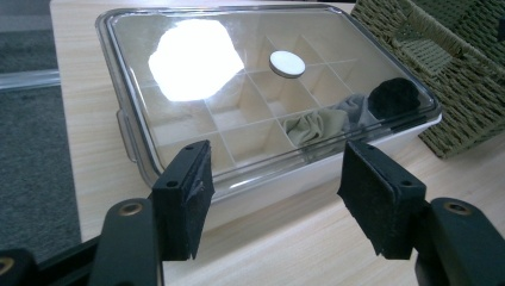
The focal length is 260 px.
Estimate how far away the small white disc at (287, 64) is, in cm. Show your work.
Real size ≈ 3.4 cm
Edges: (270, 64), (304, 64)
Size in the image = 304 - 270 = 34 px
Distance = focal length * real size / size in the image = 260 * 3.4 / 34 = 26.0 cm
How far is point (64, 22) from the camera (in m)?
0.32
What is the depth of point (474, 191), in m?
0.33
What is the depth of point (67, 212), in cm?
77.4
